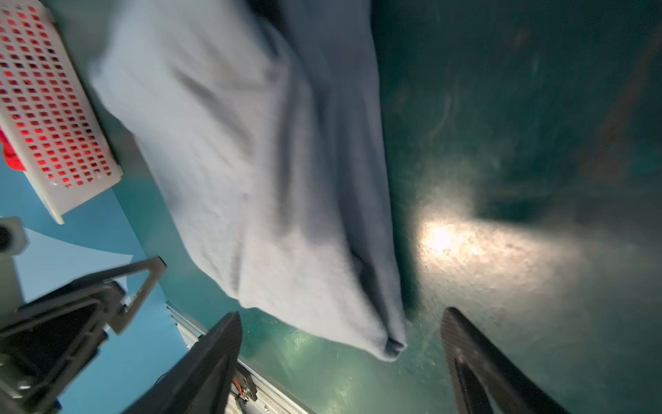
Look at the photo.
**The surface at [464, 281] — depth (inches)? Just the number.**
5

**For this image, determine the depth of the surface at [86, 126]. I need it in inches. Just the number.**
15

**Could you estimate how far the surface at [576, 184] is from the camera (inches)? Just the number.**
3

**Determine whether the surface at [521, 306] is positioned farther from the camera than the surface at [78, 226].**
nope

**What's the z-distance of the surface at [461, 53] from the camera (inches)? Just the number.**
4

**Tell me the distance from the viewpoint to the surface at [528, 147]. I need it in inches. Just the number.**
4

